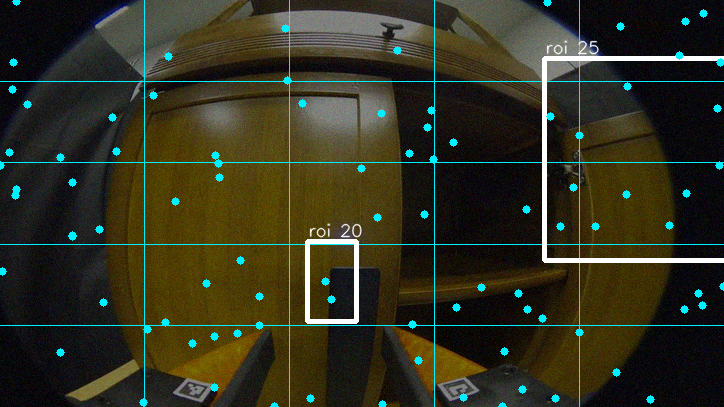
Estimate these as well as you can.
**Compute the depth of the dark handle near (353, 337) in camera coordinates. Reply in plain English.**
The camera sees the dark handle near (353, 337) at a depth of 133 mm.

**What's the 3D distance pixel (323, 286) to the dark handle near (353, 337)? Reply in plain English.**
A string stretched from pixel (323, 286) to the dark handle near (353, 337) would measure 49 mm.

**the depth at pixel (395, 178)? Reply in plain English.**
From the viewpoint of this photo, pixel (395, 178) is 179 mm away.

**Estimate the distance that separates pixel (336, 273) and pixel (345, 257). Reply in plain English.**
In the real scene, pixel (336, 273) and pixel (345, 257) are separated by 26 mm, point to point.

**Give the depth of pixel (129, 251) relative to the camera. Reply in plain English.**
Relative to the camera, pixel (129, 251) sits at a depth of 123 mm.

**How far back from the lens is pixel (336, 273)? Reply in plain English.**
In this image, the depth of pixel (336, 273) is roughly 140 mm.

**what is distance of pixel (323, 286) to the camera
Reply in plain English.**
In camera coordinates, pixel (323, 286) has a depth of 158 mm.

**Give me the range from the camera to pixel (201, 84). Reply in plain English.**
The distance from the camera to pixel (201, 84) is 160 mm.

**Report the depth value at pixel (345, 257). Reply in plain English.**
Relative to the camera, pixel (345, 257) sits at a depth of 164 mm.

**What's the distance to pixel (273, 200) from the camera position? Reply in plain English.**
Pixel (273, 200) lies at roughly 161 mm from the camera.

